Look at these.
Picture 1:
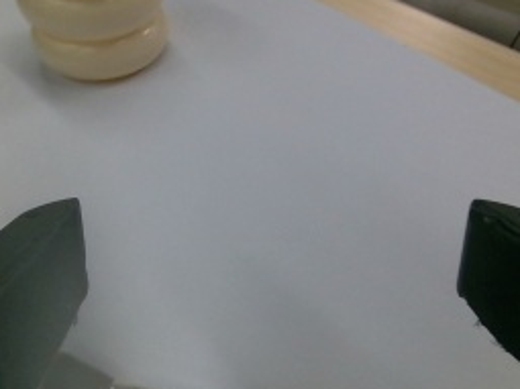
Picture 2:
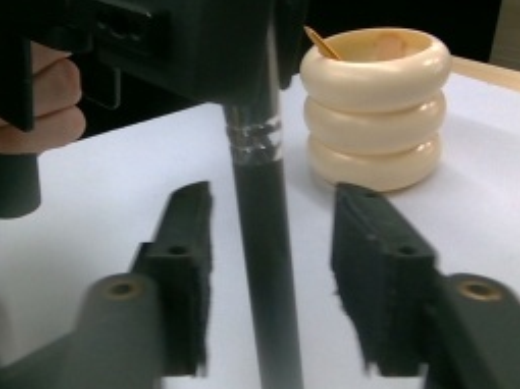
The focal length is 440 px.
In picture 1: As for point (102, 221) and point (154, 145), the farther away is point (154, 145).
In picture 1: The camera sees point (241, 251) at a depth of 23 centimetres.
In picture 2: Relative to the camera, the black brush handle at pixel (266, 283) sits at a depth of 12 centimetres.
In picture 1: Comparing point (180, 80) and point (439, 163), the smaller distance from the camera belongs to point (439, 163).
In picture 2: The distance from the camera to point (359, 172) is 32 centimetres.
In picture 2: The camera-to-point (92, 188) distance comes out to 40 centimetres.
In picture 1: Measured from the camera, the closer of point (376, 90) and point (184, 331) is point (184, 331).
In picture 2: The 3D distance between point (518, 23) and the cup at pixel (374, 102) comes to 147 centimetres.
